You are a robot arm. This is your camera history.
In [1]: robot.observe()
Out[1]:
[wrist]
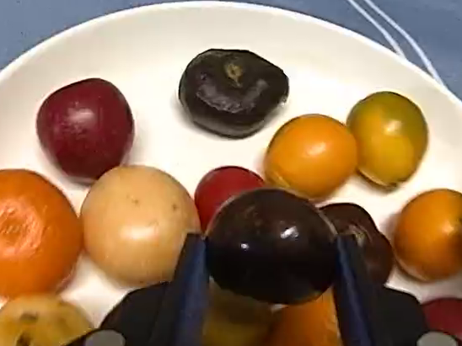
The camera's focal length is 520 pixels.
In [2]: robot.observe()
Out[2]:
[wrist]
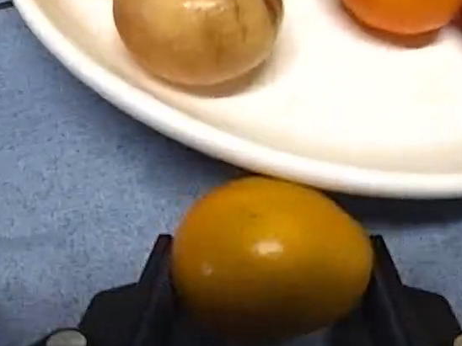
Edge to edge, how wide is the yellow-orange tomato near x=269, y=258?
4.1 cm
